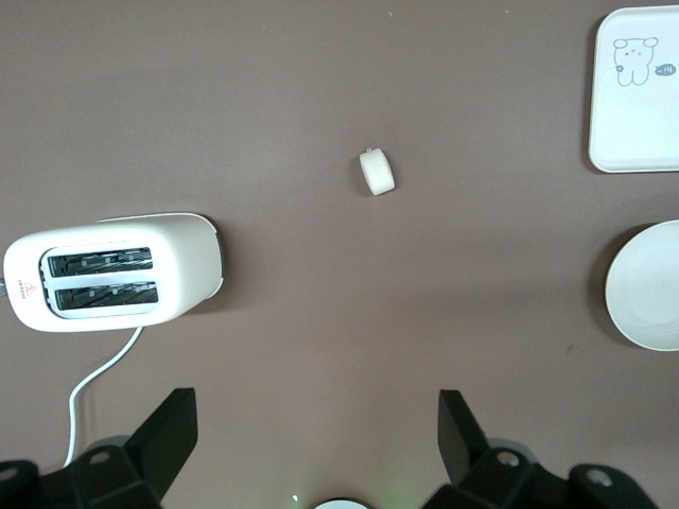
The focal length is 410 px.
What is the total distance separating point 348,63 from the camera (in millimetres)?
594

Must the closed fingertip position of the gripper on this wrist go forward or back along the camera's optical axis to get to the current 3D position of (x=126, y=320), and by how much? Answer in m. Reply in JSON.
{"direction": "forward", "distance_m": 0.340}

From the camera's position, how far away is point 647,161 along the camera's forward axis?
596 millimetres

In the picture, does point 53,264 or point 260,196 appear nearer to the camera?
point 53,264

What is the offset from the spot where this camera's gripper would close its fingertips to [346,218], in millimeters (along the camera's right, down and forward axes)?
(16, -123, 465)

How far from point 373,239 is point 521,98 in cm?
29.6

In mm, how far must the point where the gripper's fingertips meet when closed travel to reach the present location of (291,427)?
571

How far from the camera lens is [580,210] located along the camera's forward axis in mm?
616

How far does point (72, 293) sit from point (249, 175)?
11.16 inches

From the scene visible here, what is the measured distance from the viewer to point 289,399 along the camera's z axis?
678 mm

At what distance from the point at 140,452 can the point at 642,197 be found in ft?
2.370

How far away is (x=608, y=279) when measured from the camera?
0.611 metres

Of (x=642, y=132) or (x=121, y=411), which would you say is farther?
(x=121, y=411)

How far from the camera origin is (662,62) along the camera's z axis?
1.884 feet

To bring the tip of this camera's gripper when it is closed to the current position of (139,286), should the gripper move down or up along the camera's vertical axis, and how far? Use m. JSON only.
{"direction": "up", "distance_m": 0.027}

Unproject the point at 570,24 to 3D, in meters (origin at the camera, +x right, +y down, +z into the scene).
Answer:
(0.322, -0.332, 0.577)

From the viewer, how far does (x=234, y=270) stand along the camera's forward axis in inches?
25.46

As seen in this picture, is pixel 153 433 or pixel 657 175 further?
pixel 657 175

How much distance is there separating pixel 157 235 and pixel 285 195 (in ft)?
0.686

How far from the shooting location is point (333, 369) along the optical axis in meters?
0.667

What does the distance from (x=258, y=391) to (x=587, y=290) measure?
1.799 feet

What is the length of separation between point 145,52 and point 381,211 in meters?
0.420

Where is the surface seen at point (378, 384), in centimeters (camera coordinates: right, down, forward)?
(5.8, 20.4, 66.9)

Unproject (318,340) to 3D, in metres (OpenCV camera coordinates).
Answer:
(-0.039, 0.131, 0.660)

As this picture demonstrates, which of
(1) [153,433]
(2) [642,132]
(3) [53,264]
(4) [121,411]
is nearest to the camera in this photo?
(1) [153,433]

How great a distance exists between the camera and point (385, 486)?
69.7cm

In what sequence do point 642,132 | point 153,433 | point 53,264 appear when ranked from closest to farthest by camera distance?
point 153,433
point 53,264
point 642,132
